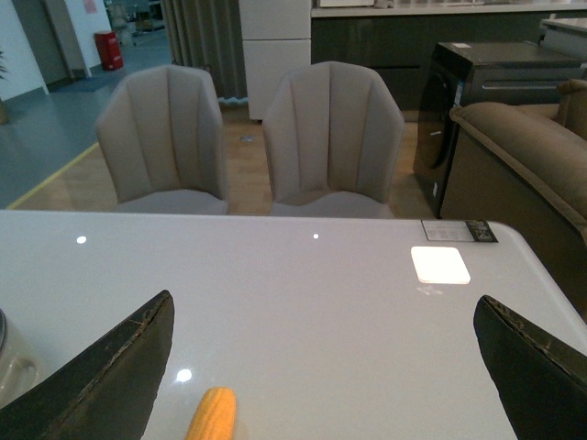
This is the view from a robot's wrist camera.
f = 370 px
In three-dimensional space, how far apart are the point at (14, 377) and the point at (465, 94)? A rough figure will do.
1856 millimeters
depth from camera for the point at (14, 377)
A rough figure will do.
365 millimeters
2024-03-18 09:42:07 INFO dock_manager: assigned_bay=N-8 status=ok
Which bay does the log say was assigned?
Bay N-8
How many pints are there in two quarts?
There are four pints in two quarts.
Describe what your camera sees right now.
A pale table with an orange object near its front edge stands before two beige chairs, with dark gripper parts at both sides and a room with cabinets and a dark appliance behind.
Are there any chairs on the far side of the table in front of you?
Yes, there are chairs on the far side of the table.
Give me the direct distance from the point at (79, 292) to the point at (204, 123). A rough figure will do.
690 millimeters
